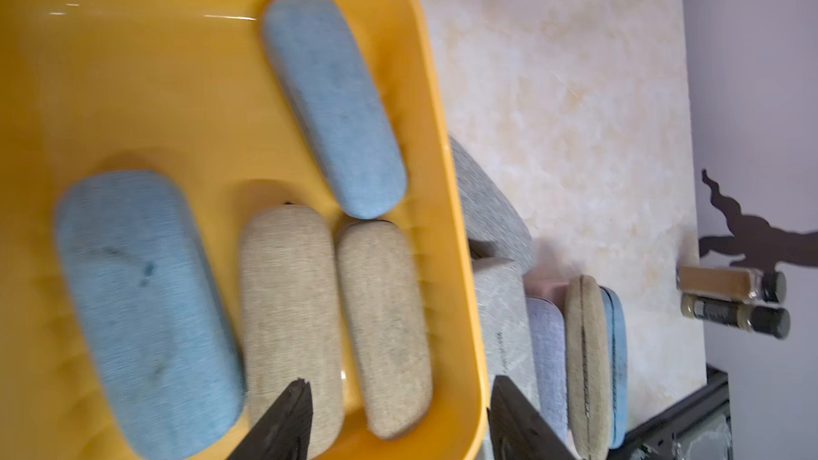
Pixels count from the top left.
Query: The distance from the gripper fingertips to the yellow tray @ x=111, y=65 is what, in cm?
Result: Estimated at 24.5 cm.
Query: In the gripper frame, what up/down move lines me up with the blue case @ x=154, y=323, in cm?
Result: Move the gripper 3.0 cm down.
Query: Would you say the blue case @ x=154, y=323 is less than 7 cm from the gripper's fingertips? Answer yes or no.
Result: no
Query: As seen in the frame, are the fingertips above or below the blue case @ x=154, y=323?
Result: The fingertips appear below the blue case @ x=154, y=323 in the frame.
